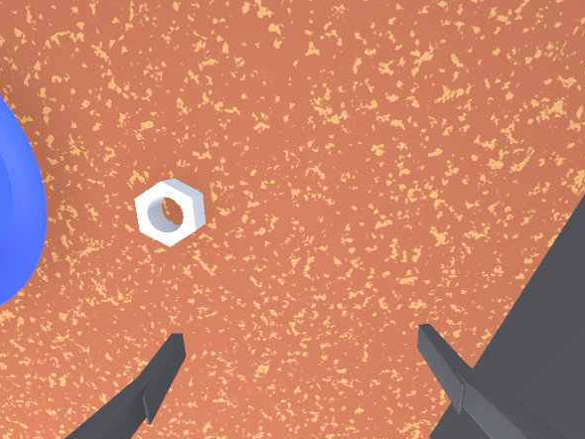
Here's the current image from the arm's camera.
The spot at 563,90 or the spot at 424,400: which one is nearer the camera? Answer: I'd say the spot at 563,90.
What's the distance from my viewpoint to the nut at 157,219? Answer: The depth is 8.2 inches.
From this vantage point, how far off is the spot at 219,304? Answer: 9.2 inches from the camera.
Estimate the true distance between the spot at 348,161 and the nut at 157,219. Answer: approx 5.4 inches
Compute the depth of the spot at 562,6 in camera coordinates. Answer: 6.8 inches, roughly.
